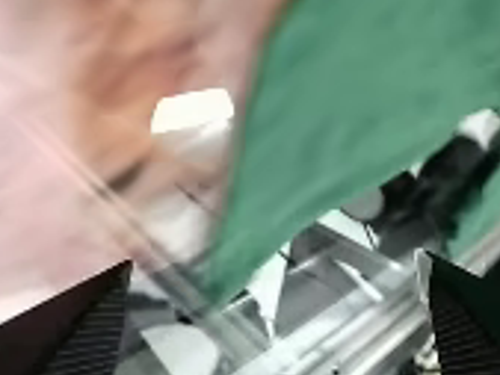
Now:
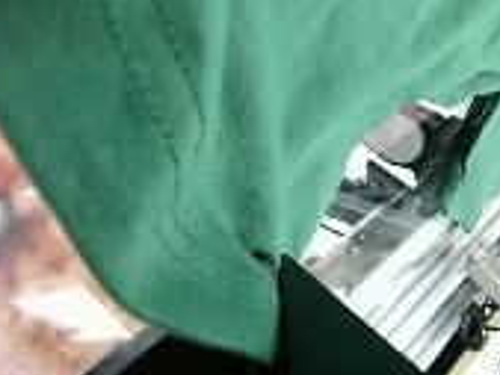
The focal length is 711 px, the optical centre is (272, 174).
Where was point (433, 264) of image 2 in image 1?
[407, 299]
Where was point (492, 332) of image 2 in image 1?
out of view
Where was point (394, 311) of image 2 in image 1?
[366, 336]
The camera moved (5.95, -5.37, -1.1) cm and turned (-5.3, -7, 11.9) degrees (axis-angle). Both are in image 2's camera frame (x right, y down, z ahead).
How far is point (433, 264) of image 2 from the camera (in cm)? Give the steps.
In image 1: (407, 299)
Lens distortion: small
Corrected for the turn = (407, 299) rotated by (5.3, 7, -11.9) degrees = (514, 195)
Parallax in x = 514 - 433 = 81 px
Pixels from centre = 514 - 272 = 242 px
Depth = (focal length * move right - pixels from centre * move ahead) / parallax = (711 * 5.95 - 242 * (-1.1)) / 81 = (4230.45 - (-266.2)) / 81 = 4496.65 / 81 = 55.5 cm
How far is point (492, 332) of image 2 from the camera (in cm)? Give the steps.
In image 1: out of view, so can't triangulate
Depth by eye: about 80.6 cm
